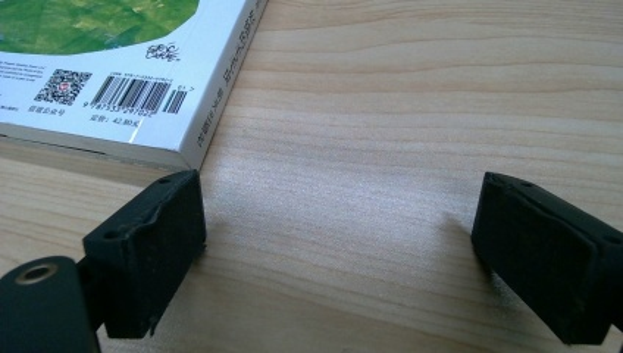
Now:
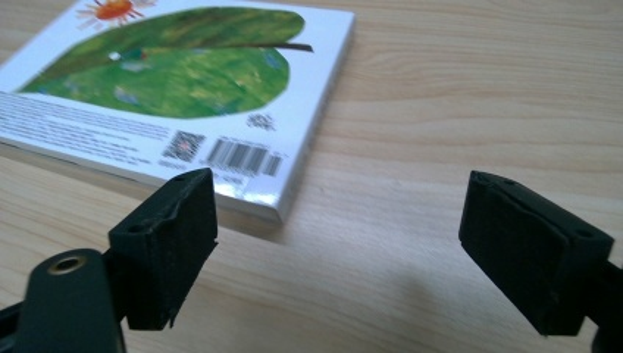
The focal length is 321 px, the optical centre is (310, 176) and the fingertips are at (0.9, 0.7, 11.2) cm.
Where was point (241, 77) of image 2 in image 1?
[139, 2]
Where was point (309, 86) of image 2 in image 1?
[224, 8]
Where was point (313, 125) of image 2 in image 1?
[230, 54]
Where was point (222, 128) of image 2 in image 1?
[114, 63]
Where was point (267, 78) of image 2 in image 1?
[171, 2]
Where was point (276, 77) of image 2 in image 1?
[183, 0]
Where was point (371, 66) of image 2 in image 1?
out of view
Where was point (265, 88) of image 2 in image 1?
[169, 14]
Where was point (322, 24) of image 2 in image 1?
out of view
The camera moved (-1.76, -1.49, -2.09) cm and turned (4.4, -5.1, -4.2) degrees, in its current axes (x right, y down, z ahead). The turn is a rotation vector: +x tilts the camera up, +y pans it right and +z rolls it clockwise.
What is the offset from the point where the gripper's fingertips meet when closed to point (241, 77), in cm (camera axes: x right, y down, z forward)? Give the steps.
Match in image 1: (139, 2)
Lens distortion: small
With the camera's turn undone = (139, 2) rotated by (-4.4, 5.1, 4.2) degrees = (191, 29)
Shift in x = 191 - 241 = -50 px
Pixels from centre = 191 - 310 = -119 px
Depth = (focal length * move right - pixels from centre * move ahead) / shift = (321 * (-1.76) - (-119) * (-2.09)) / (-50) = (-564.96 - 248.71) / (-50) = -813.67 / (-50) = 16.3 cm
Right of the camera = (x - centre x) * depth / focal length = (241 - 310) * 16.3 / 321 = -3.5 cm
Down from the camera = (y - centre y) * depth / focal length = (77 - 176) * 16.3 / 321 = -5.0 cm
Offset = (right, down, depth) - fingertips = (-3.5, -5.0, 16.3) - (0.9, 0.7, 11.2) = (-4.4, -5.7, 5.1) cm
If I closed now, would that point be between the fingertips? no
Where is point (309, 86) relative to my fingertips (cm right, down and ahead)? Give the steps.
Match in image 1: (224, 8)
Lens distortion: small
With the camera's turn undone = (224, 8) rotated by (-4.4, 5.1, 4.2) degrees = (267, 36)
Shift in y = 36 - 86 = -50 px
Pixels from centre = 36 - 176 = -140 px
Depth = (focal length * move down - pixels from centre * move ahead) / shift = (321 * (-1.49) - (-140) * (-2.09)) / (-50) = (-478.29 - 292.6) / (-50) = -770.89 / (-50) = 15.4 cm
Right of the camera = (x - centre x) * depth / focal length = (309 - 310) * 15.4 / 321 = 0.0 cm
Down from the camera = (y - centre y) * depth / focal length = (86 - 176) * 15.4 / 321 = -4.3 cm
Offset = (right, down, depth) - fingertips = (0.0, -4.3, 15.4) - (0.9, 0.7, 11.2) = (-0.9, -5.0, 4.2) cm
If I closed now, would that point be between the fingertips? no
